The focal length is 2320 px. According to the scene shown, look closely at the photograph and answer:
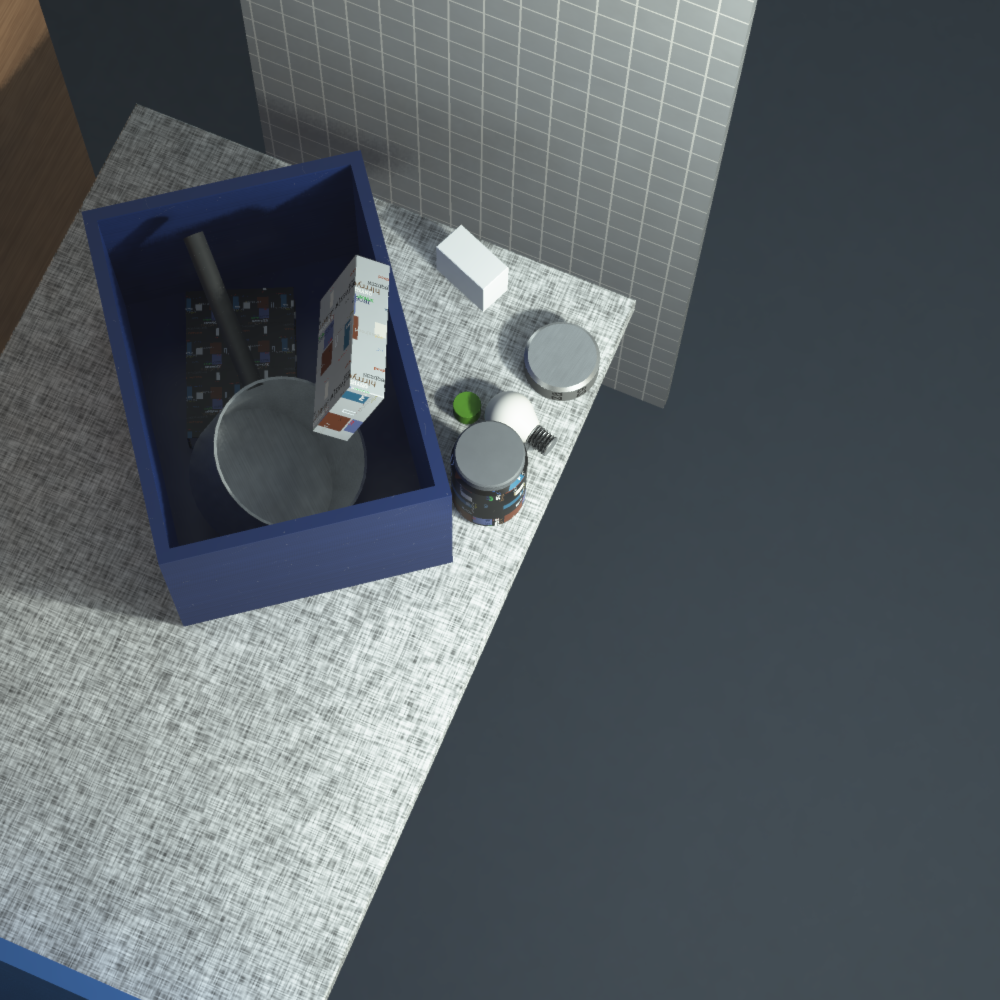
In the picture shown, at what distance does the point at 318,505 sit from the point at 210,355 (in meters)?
0.213

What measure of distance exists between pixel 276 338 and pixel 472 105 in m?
0.553

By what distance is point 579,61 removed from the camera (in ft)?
9.089

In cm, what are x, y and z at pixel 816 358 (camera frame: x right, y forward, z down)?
(49.8, 366.1, -22.3)

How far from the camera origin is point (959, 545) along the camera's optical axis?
356.2 cm

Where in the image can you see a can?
(561,361)

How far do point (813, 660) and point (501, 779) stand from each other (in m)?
0.504

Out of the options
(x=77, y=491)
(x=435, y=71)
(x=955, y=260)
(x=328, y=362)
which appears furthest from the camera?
(x=955, y=260)

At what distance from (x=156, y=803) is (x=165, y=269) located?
58.9cm

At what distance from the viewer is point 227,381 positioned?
8.434 ft

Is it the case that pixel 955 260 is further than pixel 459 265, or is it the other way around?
pixel 955 260

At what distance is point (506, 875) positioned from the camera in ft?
11.099

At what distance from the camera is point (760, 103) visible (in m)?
3.810

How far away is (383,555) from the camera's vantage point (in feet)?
8.070

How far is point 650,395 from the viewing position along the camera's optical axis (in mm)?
3602

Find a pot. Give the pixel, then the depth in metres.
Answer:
(265,438), 2.530 metres

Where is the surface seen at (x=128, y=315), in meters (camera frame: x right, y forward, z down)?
(-0.421, 2.631, -0.209)

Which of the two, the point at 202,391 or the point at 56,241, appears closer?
the point at 202,391

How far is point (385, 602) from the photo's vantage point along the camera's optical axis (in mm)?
2527
